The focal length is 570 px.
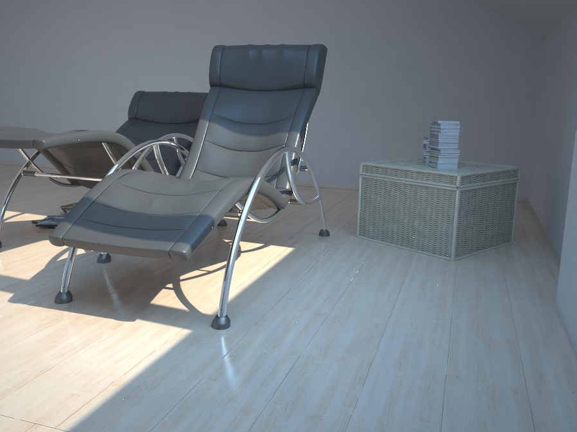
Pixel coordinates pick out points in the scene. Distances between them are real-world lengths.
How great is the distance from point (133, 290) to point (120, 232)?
51cm

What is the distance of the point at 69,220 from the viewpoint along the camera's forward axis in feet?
7.66

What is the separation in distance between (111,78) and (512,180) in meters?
4.75

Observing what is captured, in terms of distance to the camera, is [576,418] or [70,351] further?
[70,351]

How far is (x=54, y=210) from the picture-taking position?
4.50m

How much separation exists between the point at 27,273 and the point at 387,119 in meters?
3.89

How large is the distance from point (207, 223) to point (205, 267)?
90 centimetres

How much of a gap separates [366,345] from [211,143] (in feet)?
5.72

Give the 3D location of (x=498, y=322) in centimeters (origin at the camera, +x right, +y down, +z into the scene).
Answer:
(88, 45, 244)

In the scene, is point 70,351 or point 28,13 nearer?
point 70,351

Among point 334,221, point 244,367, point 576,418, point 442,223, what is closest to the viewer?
point 576,418

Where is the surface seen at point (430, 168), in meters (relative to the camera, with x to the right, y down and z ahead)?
(0.88, -0.30, 3.57)

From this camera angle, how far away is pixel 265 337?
86.8 inches

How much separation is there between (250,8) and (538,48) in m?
2.85

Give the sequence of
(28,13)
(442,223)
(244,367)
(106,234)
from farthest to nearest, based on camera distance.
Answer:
(28,13)
(442,223)
(106,234)
(244,367)

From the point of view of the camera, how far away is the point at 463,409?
1740 mm

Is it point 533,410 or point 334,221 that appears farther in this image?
point 334,221

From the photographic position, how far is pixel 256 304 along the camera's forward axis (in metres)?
2.56

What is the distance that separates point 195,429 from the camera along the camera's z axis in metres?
1.58

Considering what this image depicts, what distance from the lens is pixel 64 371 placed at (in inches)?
74.0

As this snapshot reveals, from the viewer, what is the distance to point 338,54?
5.77m

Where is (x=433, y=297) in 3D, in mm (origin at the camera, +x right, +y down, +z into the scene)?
(685, 384, 2731)

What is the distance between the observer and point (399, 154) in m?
5.77
